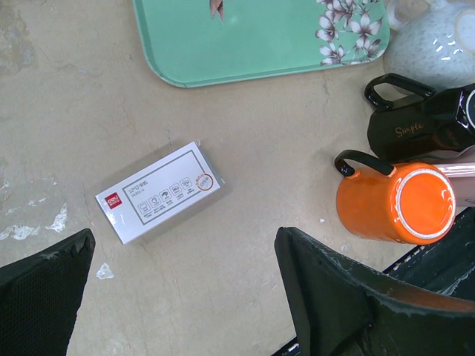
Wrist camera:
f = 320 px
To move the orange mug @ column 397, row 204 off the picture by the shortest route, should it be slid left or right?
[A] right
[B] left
A
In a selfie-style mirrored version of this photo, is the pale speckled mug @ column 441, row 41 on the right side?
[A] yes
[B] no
B
